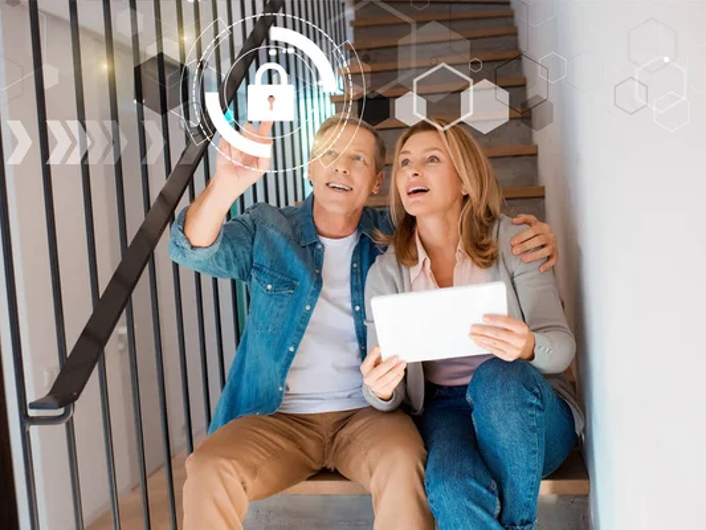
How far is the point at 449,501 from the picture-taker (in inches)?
41.8

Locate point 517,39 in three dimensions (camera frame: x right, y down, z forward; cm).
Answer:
(57, -78, 261)

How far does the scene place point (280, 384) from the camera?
1.33 m

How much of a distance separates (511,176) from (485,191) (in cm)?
76

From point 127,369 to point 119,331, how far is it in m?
0.17

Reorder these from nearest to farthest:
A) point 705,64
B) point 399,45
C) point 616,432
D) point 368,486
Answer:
point 705,64, point 616,432, point 368,486, point 399,45

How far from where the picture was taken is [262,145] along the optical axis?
1.16 metres

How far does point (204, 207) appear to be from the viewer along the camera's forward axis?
1.22m

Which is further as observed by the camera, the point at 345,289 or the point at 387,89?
the point at 387,89

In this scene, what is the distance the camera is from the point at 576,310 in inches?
51.4

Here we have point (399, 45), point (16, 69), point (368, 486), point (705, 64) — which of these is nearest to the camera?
point (705, 64)

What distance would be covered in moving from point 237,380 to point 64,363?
1.14 feet

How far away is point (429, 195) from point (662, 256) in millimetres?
638

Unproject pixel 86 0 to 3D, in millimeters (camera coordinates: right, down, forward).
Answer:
(-859, -853, 2414)

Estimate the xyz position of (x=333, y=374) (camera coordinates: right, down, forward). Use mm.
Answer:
(-36, 197, 1355)

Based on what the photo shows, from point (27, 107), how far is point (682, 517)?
8.17 ft

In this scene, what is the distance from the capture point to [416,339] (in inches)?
43.3

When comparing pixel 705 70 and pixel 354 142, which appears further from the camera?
pixel 354 142

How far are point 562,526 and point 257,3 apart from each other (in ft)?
7.42

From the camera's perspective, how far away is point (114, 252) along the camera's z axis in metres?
3.09

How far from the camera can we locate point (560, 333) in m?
1.17

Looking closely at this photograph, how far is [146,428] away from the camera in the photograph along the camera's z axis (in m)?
3.28

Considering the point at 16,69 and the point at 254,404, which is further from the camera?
the point at 16,69
